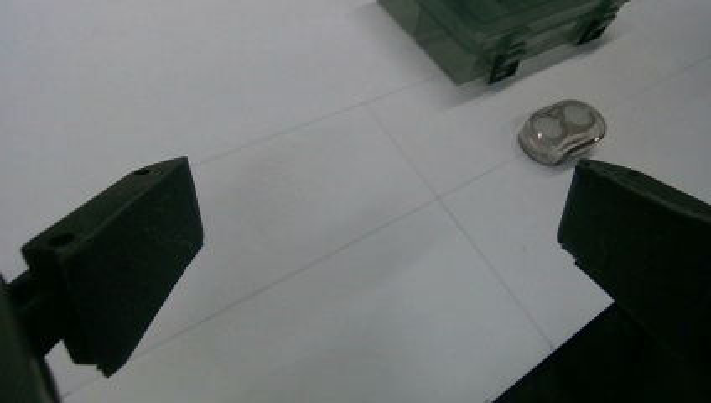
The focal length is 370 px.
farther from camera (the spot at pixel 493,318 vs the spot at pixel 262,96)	the spot at pixel 262,96
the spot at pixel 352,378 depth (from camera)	179 mm
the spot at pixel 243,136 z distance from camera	243 mm
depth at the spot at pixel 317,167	239 mm
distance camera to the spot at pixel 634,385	192 mm
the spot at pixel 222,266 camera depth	198 mm
